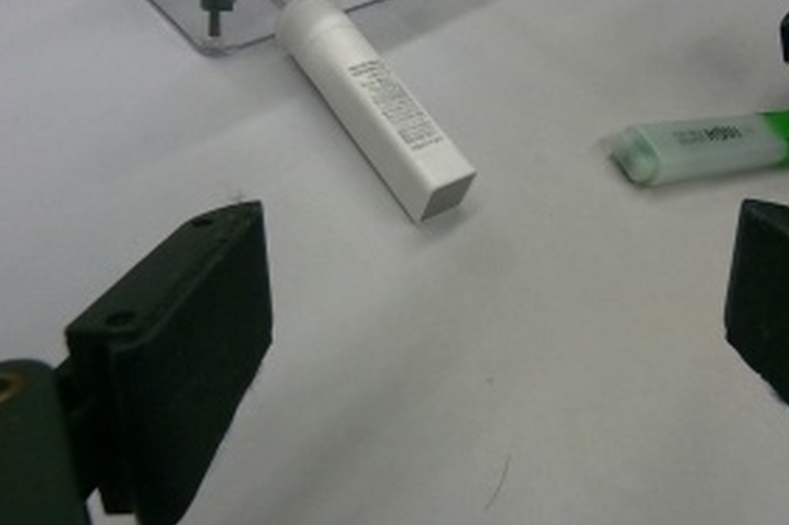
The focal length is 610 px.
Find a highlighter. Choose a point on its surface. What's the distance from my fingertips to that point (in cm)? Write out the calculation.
Where the fingertips would meet: pixel (503, 232), depth ~ 11.4 cm
Highlighter: pixel (720, 144), depth ~ 24.3 cm
Ahead = object depth - fingertip depth = 24.3 - 11.4 = 12.9 cm
Right of the fingertips ~ 9.8 cm
Down from the fingertips ~ -2.6 cm
Straight-line distance = sqrt(ahead**2 + right**2 + down**2) = sqrt(12.9**2 + 9.8**2 + (-2.6)**2) = 16.4 cm
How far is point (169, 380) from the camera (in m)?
0.067
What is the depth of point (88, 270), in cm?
15.4
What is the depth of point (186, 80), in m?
0.206
